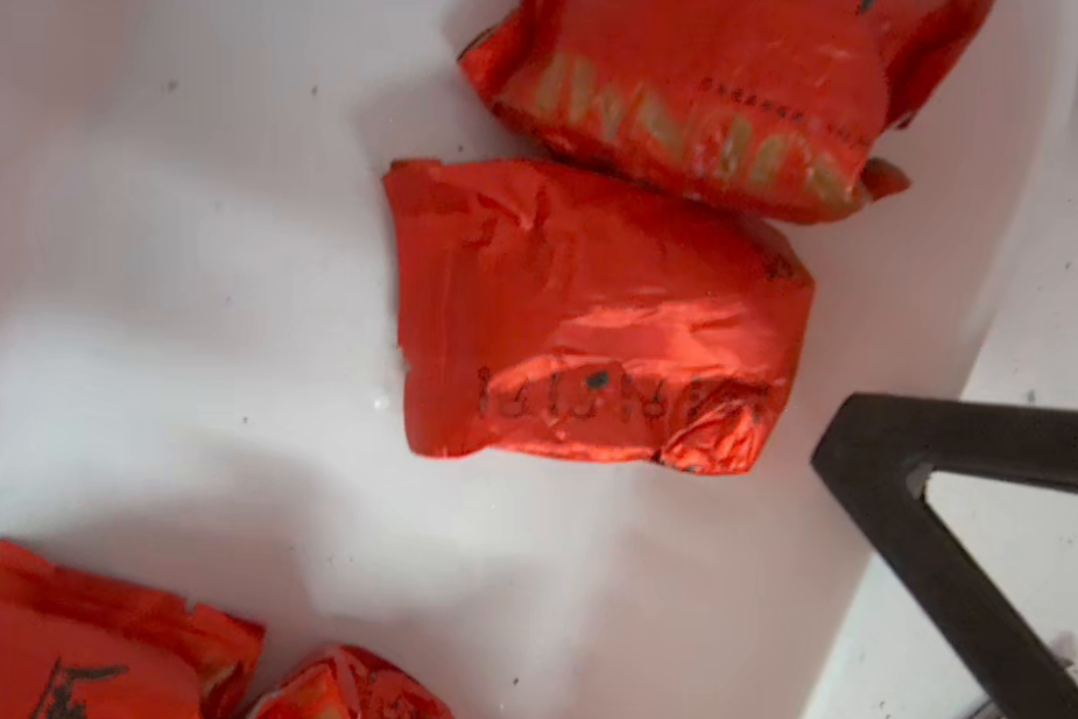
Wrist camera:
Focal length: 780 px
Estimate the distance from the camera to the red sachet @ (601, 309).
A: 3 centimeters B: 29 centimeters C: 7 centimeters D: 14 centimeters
D
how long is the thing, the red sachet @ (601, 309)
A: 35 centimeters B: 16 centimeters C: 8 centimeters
C
